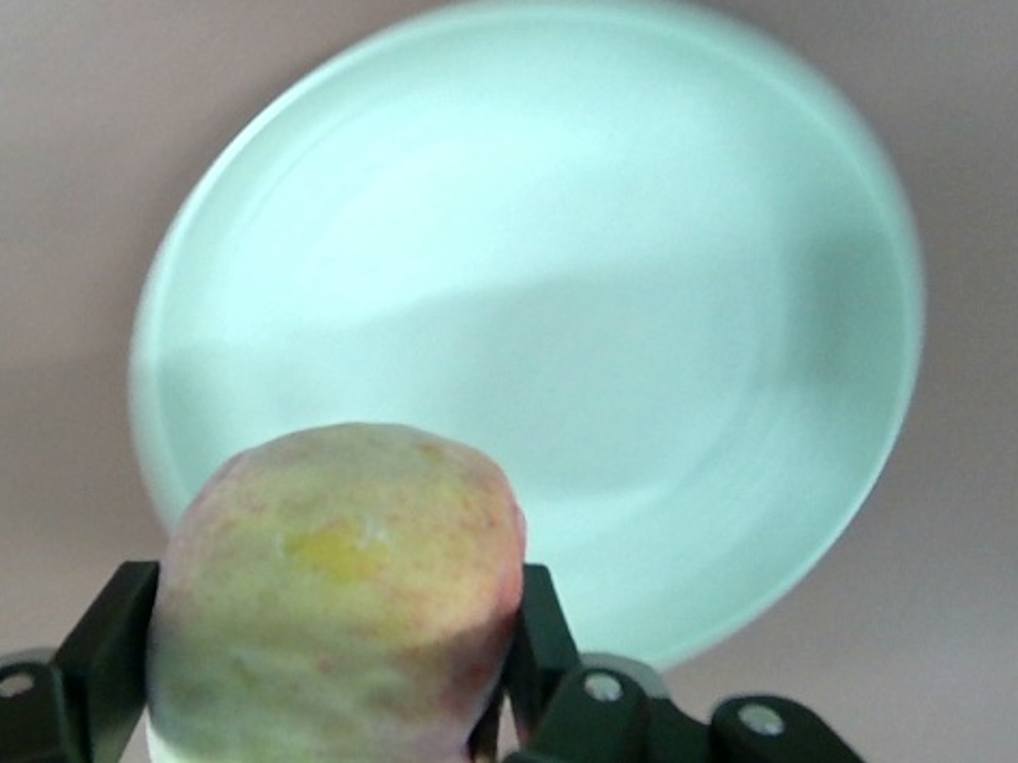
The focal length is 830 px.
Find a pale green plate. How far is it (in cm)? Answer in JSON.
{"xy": [586, 236], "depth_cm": 24.5}
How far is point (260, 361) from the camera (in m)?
0.25
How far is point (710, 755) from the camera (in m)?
0.10
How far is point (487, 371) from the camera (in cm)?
26.1
